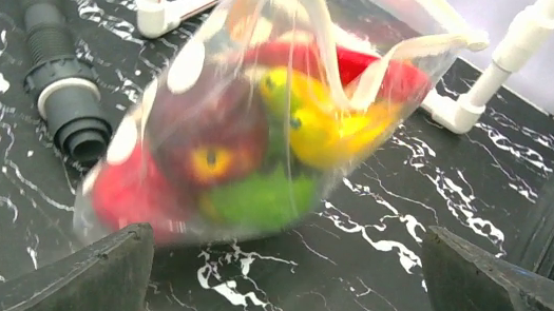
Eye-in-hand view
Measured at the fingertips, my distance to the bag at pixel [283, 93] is 99mm.
